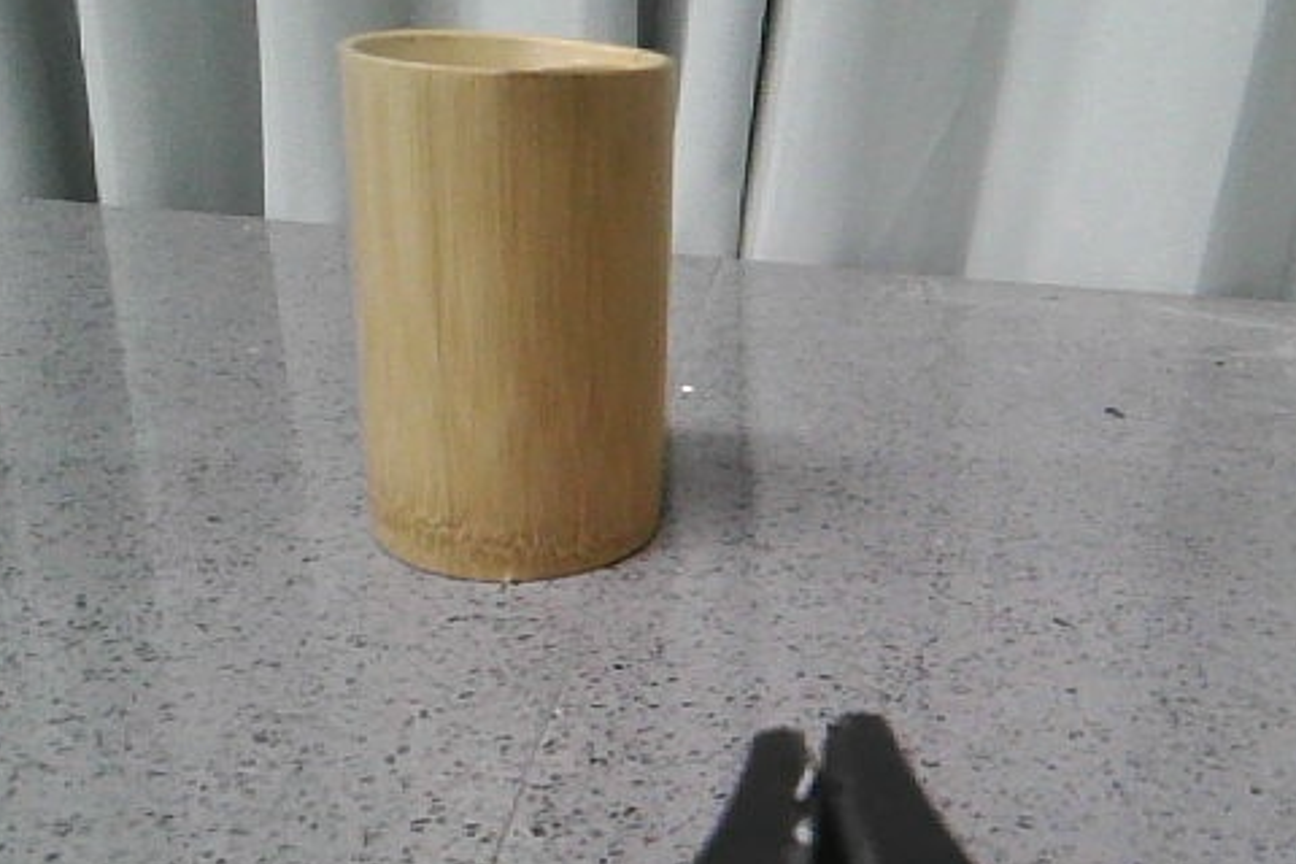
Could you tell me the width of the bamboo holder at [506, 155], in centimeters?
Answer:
7.7
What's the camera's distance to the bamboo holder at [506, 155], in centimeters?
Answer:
30.0
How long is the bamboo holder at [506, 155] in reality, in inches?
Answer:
5.7
